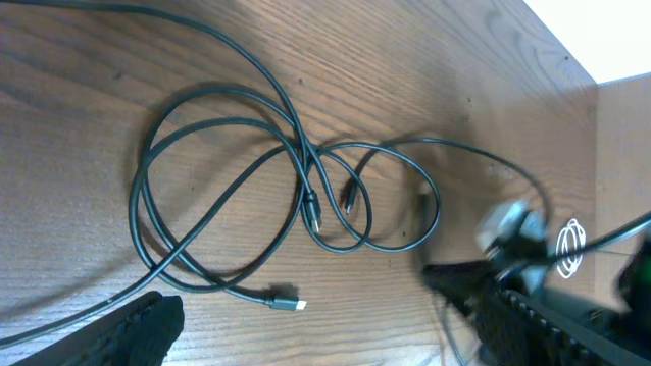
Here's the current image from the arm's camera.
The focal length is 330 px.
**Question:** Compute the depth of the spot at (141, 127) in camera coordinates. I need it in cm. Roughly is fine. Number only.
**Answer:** 20

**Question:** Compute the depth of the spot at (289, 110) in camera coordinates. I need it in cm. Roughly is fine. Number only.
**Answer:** 26

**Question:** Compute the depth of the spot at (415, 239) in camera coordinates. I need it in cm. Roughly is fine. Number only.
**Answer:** 36

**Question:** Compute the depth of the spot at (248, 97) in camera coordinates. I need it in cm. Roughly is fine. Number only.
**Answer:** 24

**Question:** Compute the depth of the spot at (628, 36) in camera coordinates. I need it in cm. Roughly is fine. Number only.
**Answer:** 64

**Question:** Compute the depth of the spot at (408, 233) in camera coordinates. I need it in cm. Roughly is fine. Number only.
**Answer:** 35

